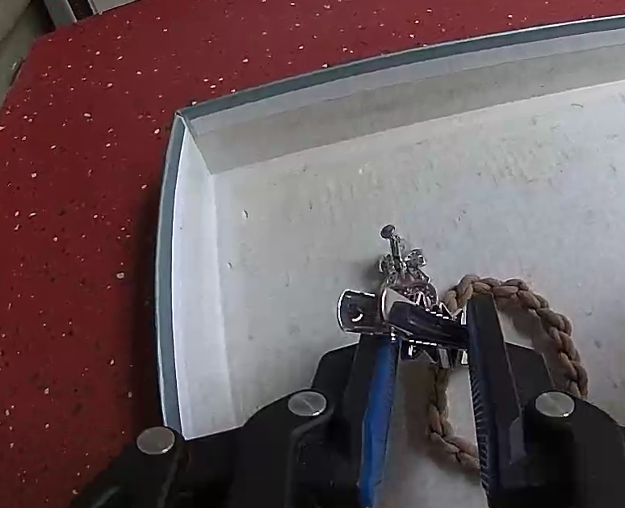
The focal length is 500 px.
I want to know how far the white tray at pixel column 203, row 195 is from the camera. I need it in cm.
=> 18.6 cm.
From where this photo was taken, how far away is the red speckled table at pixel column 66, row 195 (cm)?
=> 22.2 cm.
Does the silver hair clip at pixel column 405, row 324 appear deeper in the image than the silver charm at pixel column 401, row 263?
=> No.
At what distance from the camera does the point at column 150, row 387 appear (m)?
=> 0.164 m.
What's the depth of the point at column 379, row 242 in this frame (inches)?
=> 6.6 in.
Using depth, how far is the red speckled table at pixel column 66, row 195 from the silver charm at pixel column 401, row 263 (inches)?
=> 6.6 in.
